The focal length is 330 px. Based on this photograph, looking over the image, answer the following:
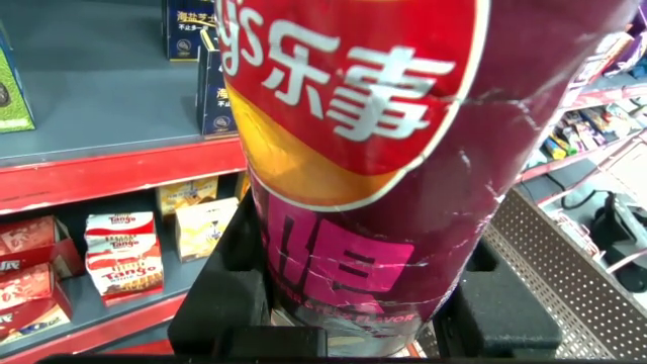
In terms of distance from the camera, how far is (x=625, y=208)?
1591mm

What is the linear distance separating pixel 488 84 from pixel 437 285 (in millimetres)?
47

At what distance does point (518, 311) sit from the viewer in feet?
0.25

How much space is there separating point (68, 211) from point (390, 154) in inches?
27.04

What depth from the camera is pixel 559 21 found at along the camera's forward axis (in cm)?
4.0

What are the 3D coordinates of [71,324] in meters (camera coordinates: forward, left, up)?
(0.549, 0.410, -0.241)

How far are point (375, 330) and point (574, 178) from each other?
6.926 ft

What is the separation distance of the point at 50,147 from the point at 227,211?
340 millimetres

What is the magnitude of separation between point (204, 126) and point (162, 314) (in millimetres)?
444

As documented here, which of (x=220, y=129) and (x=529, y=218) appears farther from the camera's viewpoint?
(x=529, y=218)

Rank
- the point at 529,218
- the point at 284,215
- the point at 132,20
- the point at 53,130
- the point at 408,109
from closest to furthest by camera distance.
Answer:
the point at 408,109, the point at 284,215, the point at 53,130, the point at 132,20, the point at 529,218

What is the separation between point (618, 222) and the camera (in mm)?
1523

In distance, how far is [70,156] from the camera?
0.30 m

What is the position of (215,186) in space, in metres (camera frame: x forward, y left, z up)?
(0.680, 0.213, -0.017)

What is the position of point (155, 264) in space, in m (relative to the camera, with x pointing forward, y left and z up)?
(0.543, 0.269, -0.141)

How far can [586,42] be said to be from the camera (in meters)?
0.04

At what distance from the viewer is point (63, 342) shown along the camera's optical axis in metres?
0.54

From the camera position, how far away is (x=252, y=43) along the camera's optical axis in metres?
0.05

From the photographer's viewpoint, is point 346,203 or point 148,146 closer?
point 346,203

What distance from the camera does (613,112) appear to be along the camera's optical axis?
1.65m

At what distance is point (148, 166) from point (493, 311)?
0.33 metres

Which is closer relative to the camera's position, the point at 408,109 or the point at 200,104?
the point at 408,109

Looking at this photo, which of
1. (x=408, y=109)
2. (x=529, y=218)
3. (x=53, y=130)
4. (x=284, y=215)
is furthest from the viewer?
(x=529, y=218)
